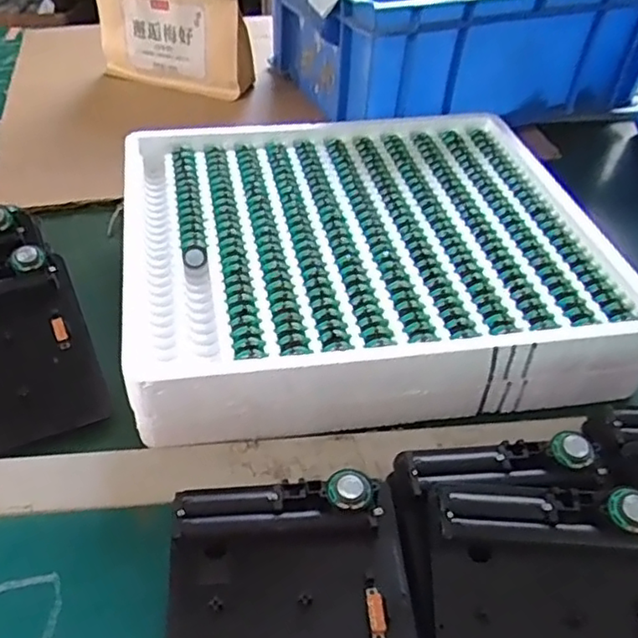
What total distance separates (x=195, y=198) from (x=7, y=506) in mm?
256

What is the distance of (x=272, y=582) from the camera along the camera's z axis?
27.7 cm

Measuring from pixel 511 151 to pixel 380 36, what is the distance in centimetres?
14.5

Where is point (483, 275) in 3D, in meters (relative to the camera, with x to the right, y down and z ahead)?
(0.105, -0.025, 0.425)

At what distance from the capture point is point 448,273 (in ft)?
1.40

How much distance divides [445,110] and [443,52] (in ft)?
0.17

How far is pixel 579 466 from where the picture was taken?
32.1 cm

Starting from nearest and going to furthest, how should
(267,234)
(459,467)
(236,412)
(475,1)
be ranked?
(459,467) < (236,412) < (267,234) < (475,1)

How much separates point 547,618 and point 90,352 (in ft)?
0.98

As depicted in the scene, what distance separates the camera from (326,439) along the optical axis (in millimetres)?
371

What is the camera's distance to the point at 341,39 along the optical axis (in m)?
0.60

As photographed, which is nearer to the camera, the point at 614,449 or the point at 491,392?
the point at 614,449

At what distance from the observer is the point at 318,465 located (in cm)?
35.6

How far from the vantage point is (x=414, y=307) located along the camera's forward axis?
396 millimetres

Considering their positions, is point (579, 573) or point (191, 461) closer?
point (579, 573)

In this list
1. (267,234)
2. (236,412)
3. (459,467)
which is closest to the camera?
(459,467)

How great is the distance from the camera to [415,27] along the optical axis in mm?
567

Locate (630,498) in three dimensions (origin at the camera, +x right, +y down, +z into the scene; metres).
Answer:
(0.141, 0.083, 0.292)

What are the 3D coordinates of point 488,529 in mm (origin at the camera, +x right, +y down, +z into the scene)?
(79, 100, 292)

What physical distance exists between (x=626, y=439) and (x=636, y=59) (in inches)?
19.84

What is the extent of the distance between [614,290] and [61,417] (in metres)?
0.36

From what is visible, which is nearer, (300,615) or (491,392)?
(300,615)

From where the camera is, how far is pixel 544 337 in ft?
1.24
